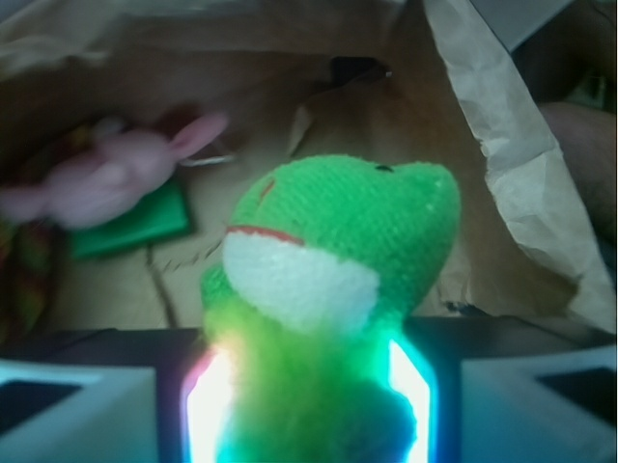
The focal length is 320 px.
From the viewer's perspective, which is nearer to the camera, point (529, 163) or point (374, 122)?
point (529, 163)

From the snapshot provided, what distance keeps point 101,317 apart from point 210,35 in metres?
0.165

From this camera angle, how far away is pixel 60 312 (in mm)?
185

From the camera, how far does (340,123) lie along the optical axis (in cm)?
20.0

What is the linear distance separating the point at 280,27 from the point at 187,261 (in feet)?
0.444

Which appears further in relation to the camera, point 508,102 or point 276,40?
point 276,40

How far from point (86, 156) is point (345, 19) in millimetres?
131

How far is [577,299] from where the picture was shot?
0.292ft

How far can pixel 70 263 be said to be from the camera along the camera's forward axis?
0.189 m

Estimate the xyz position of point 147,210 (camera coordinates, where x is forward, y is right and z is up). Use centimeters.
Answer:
(17.6, -8.2, 1.4)

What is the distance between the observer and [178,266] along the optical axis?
7.61 inches

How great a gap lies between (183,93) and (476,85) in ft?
0.475

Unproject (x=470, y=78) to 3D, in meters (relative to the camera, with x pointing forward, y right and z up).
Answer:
(0.091, 0.053, 0.047)

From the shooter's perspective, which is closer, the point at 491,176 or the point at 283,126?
the point at 491,176

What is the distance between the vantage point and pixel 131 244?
0.179 metres

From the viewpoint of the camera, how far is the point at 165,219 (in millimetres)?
176

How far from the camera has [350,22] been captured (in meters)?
0.122

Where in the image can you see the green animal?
(338, 251)
